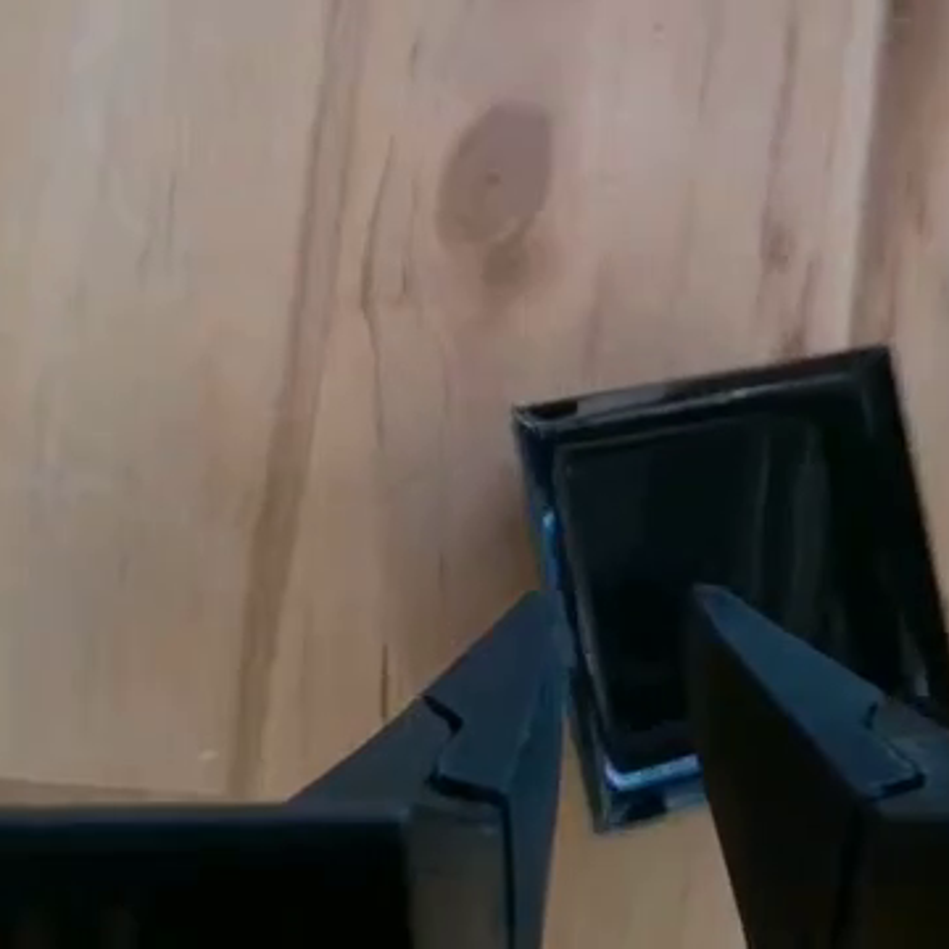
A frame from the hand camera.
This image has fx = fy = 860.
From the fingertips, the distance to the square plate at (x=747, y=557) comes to 3.2 cm.
